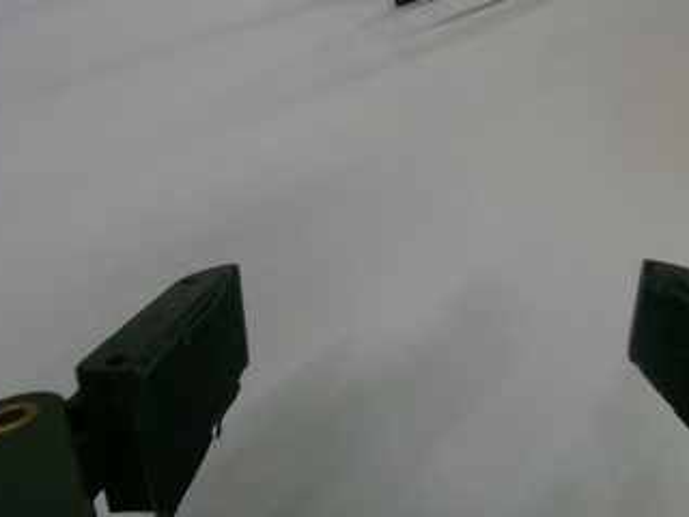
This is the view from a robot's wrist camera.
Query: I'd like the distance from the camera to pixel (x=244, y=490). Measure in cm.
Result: 11.7
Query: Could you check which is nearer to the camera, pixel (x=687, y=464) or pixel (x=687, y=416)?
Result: pixel (x=687, y=416)
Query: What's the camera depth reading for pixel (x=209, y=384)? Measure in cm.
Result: 7.9
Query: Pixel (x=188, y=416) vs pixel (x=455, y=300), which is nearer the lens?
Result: pixel (x=188, y=416)
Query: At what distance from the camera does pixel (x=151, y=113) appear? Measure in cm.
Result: 19.8
